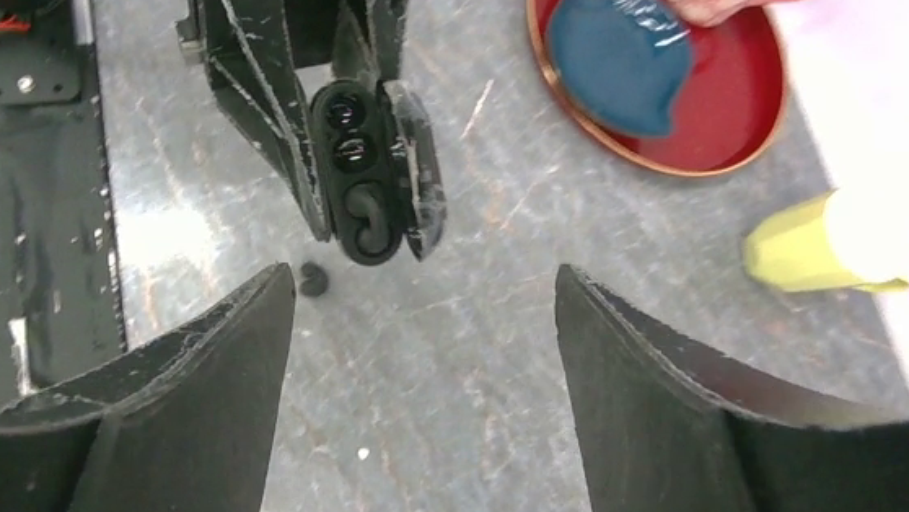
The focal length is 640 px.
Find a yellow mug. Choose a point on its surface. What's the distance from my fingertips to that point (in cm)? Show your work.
Where the fingertips would meet: pixel (423, 281), depth ≈ 14.9 cm
Yellow mug: pixel (831, 240), depth ≈ 51.3 cm
Forward = object depth - fingertip depth = 51.3 - 14.9 = 36.4 cm
Right of the fingertips ≈ 32.7 cm
Down from the fingertips ≈ 1.8 cm
Total distance = √(forward² + right² + down²) = √(36.4² + 32.7² + 1.8²) = 49.0 cm
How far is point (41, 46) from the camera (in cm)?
48.4
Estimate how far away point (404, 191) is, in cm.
22.2
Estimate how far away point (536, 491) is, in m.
0.499
